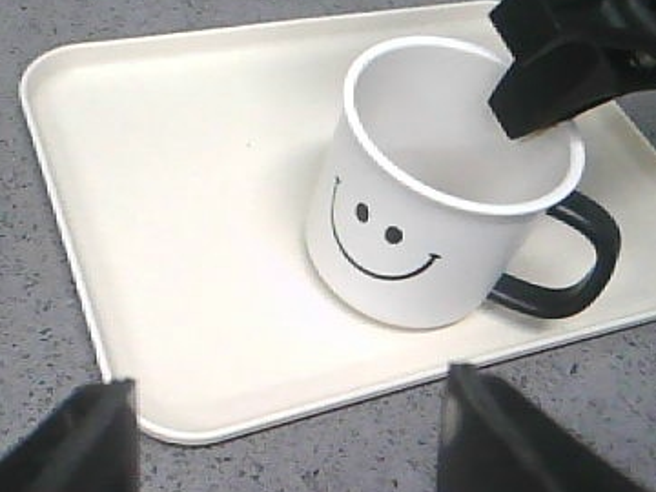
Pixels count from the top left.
Operator: Give me the width of the mug, please.
Robot: 3.9 inches
